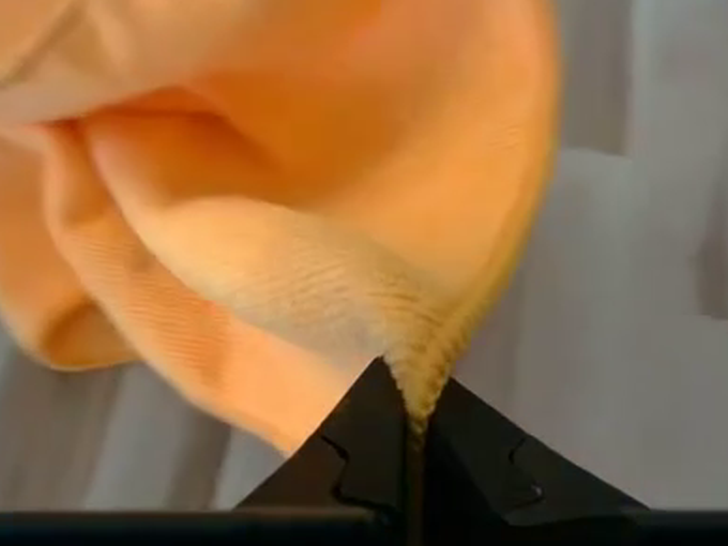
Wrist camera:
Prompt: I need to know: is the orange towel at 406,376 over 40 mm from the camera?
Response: yes

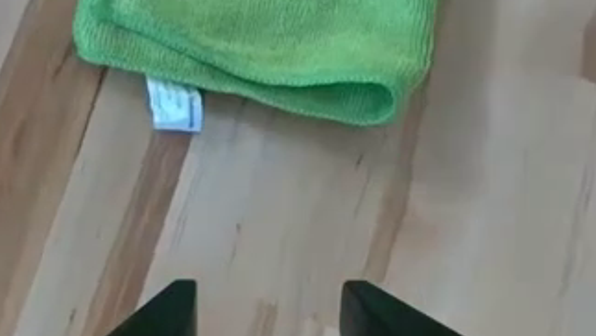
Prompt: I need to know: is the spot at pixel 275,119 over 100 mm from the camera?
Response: yes

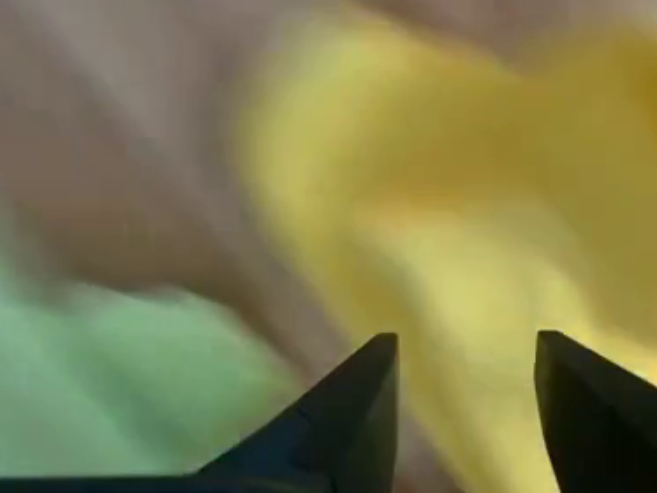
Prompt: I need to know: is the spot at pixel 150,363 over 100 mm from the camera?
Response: yes

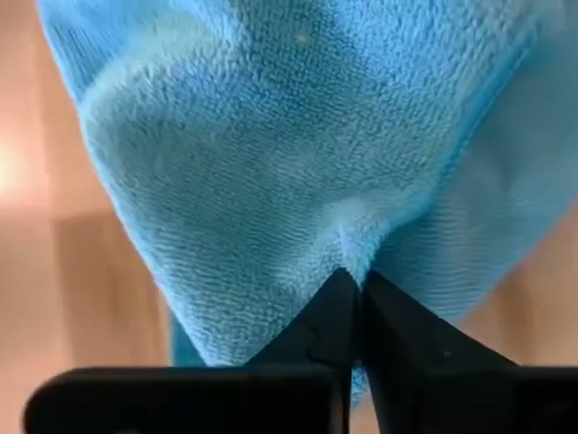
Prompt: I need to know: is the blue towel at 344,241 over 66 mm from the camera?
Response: yes

